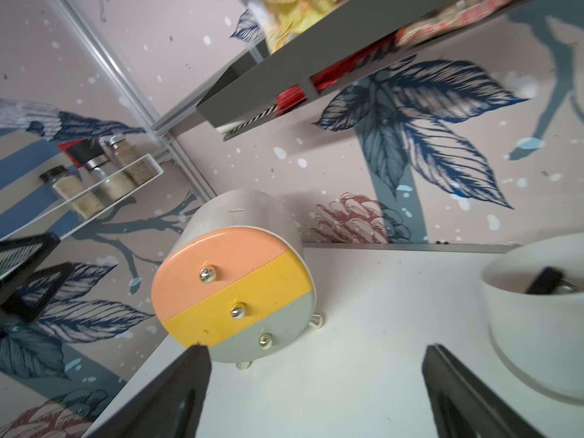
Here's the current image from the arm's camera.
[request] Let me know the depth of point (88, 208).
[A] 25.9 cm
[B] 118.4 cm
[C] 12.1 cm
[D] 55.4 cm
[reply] D
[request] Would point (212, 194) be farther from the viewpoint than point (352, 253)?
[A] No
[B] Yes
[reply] B
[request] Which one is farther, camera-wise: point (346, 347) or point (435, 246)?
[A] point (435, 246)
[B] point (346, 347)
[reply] A
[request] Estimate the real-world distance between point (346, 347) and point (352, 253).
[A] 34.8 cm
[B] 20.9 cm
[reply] B
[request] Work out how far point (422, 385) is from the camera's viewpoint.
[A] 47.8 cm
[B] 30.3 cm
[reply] B
